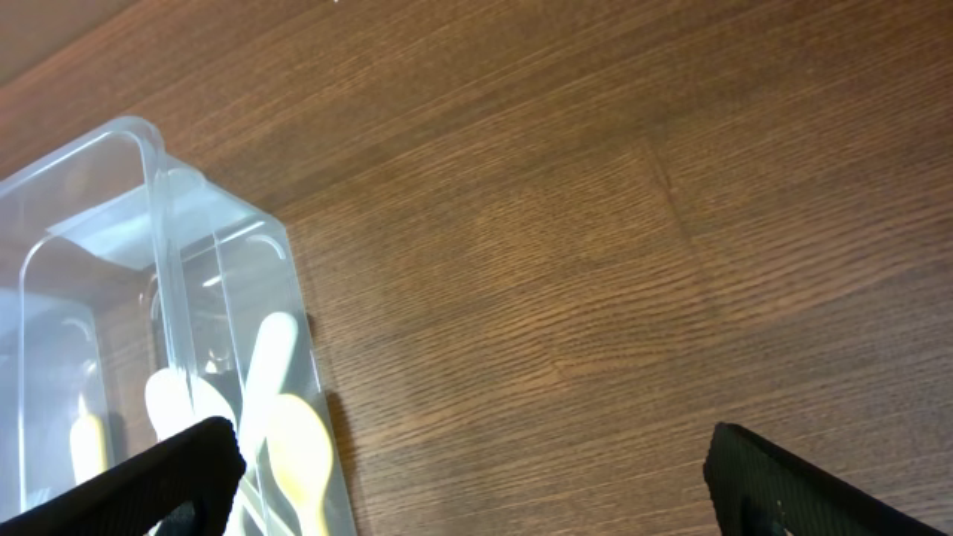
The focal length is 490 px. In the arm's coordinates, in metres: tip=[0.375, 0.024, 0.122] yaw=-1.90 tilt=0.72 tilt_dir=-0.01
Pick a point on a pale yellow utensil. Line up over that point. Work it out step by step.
Pale yellow utensil: pixel (295, 436)
Going straight down, the gripper lands at: (550, 412)
Offset right in the image ≈ -0.123 m
Offset up in the image ≈ -0.014 m
Image right, in the arm's axes = (cos(yaw), sin(yaw)) = (cos(-1.90), sin(-1.90)) = (-0.323, -0.946)
Image up, in the arm's axes = (-sin(yaw), cos(yaw)) = (0.946, -0.323)
Move = offset right × image right + offset up × image up = -0.123 × (-0.323, -0.946) + (-0.014) × (0.946, -0.323) = (0.026, 0.121) m
Target = tip + move = (0.375, 0.024) + (0.026, 0.121) = (0.401, 0.145) m
Length of the move = √(0.026² + 0.121²) = 0.124 m
Lined up before moving (within 0.02 m)? 0.124 ≥ 0.02, so no
